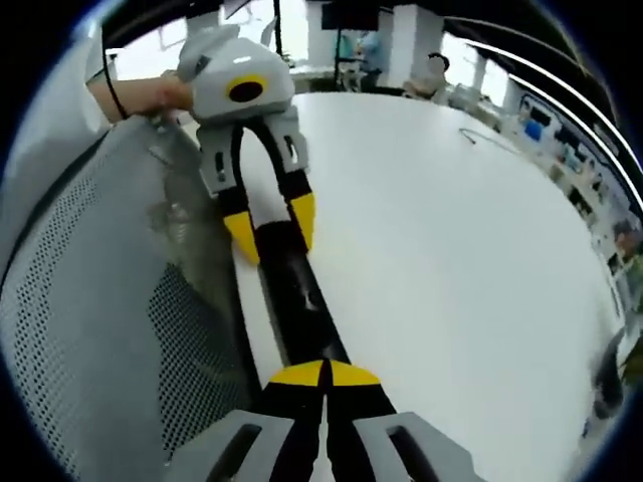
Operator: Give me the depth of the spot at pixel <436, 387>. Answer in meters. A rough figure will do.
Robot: That's 0.12 meters.
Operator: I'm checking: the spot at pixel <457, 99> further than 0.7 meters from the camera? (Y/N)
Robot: Y
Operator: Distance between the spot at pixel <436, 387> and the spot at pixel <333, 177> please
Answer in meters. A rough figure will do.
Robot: roughly 0.26 meters
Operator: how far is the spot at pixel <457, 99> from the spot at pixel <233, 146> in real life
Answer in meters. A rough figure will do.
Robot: Estimated: 2.97 meters.
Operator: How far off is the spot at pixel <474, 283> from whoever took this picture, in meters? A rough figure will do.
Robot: It's roughly 0.17 meters from the lens.
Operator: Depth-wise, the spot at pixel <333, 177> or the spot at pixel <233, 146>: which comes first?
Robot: The spot at pixel <233, 146> sits closer.
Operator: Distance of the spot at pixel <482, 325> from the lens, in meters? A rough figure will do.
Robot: About 0.15 meters.
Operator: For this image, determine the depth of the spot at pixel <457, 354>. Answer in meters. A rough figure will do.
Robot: Roughly 0.14 meters.
